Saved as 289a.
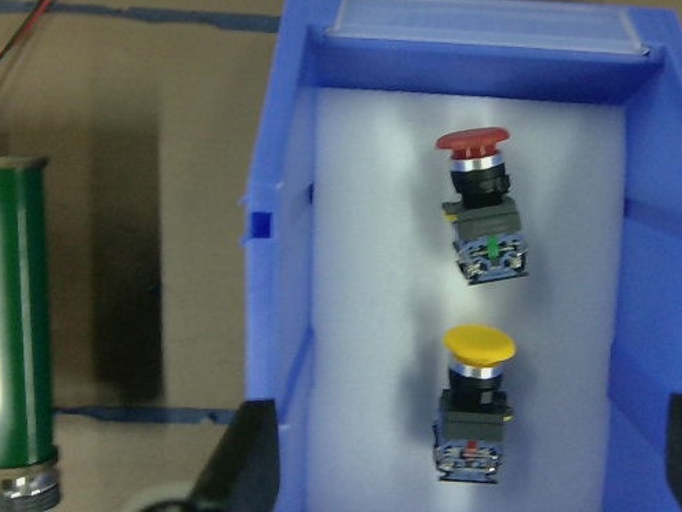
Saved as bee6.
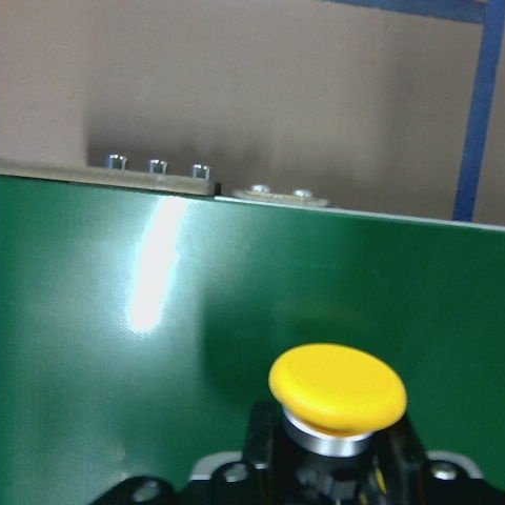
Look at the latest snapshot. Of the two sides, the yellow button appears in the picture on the right.
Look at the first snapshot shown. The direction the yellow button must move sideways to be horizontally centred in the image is left.
